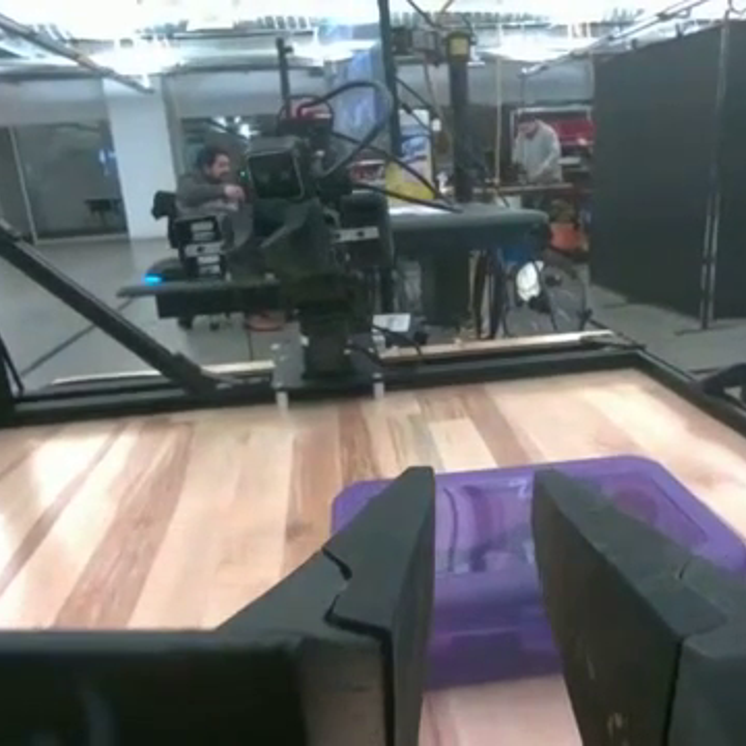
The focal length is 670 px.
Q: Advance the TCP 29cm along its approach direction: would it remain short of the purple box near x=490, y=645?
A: No
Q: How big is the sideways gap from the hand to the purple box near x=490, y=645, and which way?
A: Just about 2.2cm to the right.
